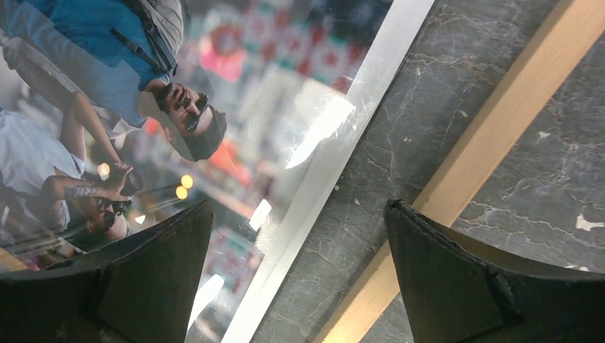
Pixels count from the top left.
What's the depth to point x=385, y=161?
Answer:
That's 162 millimeters.
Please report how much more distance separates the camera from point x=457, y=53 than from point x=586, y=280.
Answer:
Depth difference is 99 millimeters.
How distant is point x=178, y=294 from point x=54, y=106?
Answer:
Somewhere around 187 millimeters.
